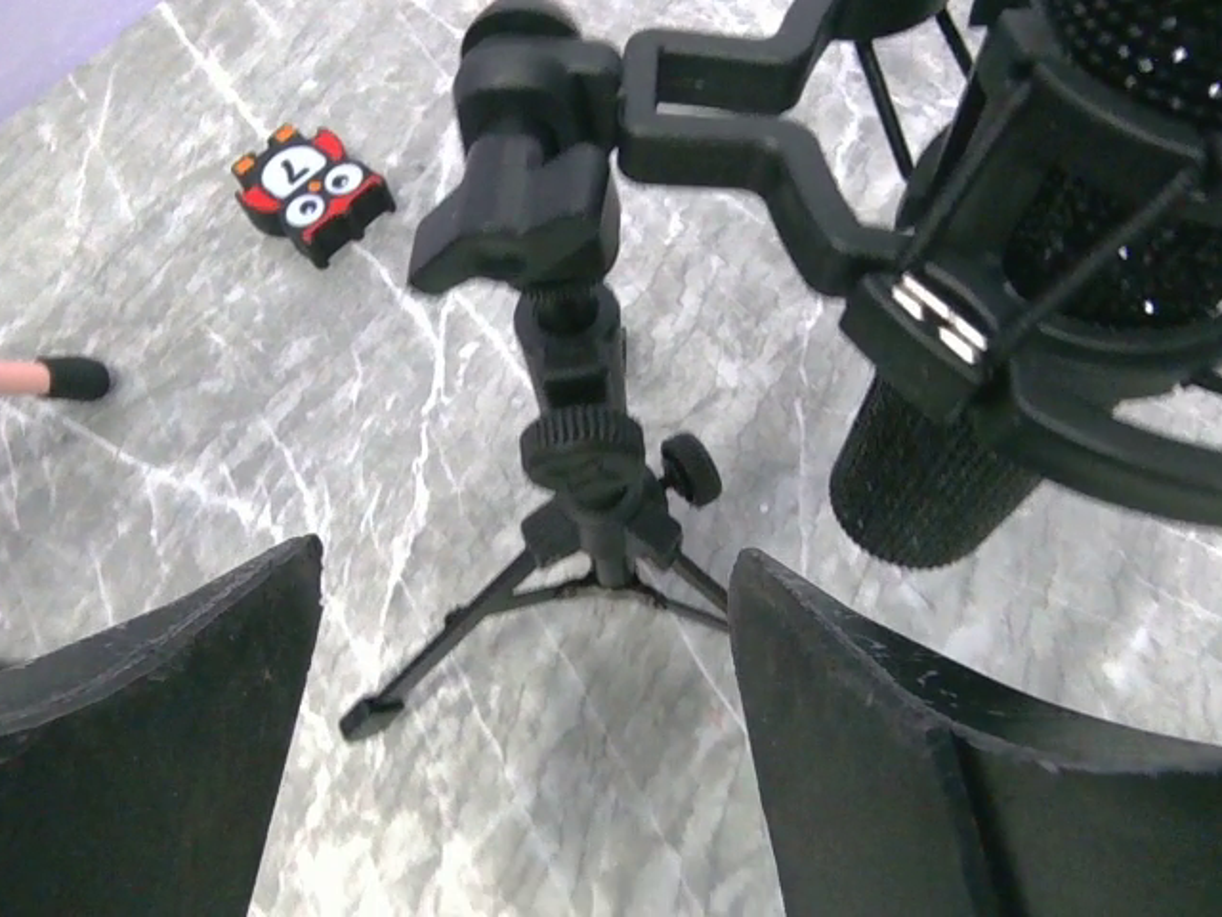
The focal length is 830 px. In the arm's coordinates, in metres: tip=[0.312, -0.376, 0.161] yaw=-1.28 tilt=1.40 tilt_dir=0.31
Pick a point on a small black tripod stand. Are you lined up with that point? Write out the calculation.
Small black tripod stand: at (522, 228)
Spot straight below the gripper: (589, 727)
Gap right in the image ≈ 0.010 m, ignoring height (the point only appears left of the landing spot because of the viewpoint)
Gap up in the image ≈ 0.009 m
Image right, in the arm's axes = (cos(yaw), sin(yaw)) = (cos(-1.28), sin(-1.28)) = (0.287, -0.958)
Image up, in the arm's axes = (-sin(yaw), cos(yaw)) = (0.958, 0.287)
Move = gap right · image right + gap up · image up = 0.010 · (0.287, -0.958) + 0.009 · (0.958, 0.287) = (0.011, -0.007) m
New position = tip + move = (0.312, -0.376) + (0.011, -0.007) = (0.323, -0.383) m
Distance to move = √(0.011² + (-0.007)²) = 0.013 m
Lined up (within 0.02 m)? 0.013 < 0.02, so yes
